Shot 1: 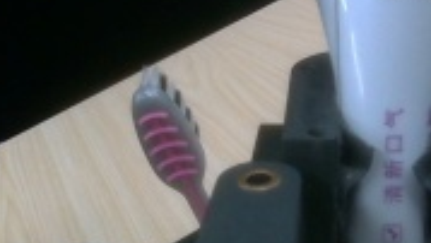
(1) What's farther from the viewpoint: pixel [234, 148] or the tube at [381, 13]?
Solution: pixel [234, 148]
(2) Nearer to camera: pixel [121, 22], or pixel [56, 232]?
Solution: Pretty sure it's pixel [56, 232].
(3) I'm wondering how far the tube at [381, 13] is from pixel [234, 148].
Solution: Best guess: 32.6 centimeters.
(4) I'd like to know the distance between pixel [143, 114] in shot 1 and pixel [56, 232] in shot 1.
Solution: They're about 29.3 centimeters apart.
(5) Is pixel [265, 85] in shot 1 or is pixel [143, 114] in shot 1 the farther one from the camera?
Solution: Probably pixel [265, 85] in shot 1.
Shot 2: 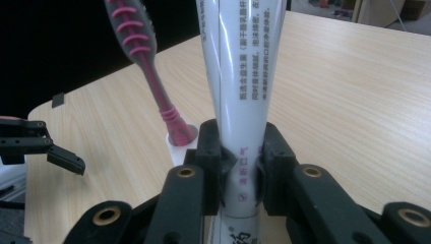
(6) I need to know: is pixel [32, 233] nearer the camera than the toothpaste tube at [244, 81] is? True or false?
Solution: false
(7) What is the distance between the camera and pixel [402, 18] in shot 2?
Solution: Its depth is about 169.7 centimeters.
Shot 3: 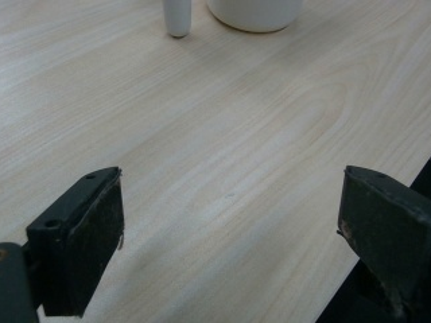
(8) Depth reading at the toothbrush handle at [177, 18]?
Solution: It's about 18.4 centimeters away.
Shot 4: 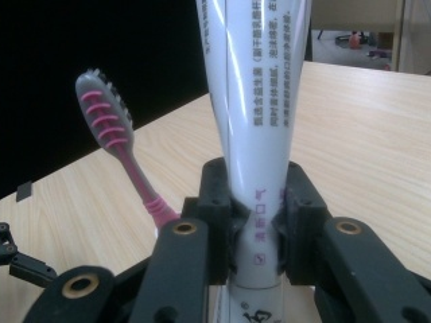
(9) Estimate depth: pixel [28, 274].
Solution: Depth: 24.6 centimeters.
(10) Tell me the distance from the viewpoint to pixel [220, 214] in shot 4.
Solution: Close to 7.4 centimeters.
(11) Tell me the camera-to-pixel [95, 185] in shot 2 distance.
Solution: Depth: 25.0 centimeters.
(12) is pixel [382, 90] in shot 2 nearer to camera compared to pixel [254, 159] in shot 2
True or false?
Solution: false
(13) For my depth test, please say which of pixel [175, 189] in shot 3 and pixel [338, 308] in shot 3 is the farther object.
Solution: The more distant is pixel [175, 189] in shot 3.
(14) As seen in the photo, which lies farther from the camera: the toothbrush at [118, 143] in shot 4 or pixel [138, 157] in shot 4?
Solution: It would be pixel [138, 157] in shot 4.
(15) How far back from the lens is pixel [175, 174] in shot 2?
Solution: I'd estimate 6.8 centimeters.
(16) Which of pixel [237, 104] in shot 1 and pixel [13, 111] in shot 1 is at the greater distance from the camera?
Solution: Pixel [13, 111] in shot 1 is the more distant one.
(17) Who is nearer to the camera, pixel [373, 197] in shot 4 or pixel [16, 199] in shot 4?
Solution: Pixel [373, 197] in shot 4 sits closer.
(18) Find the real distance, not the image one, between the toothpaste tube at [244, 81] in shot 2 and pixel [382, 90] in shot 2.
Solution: 28.5 centimeters
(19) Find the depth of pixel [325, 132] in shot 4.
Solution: Roughly 36.0 centimeters from the viewpoint.
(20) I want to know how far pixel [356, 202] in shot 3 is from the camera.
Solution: Maybe 8.6 centimeters.
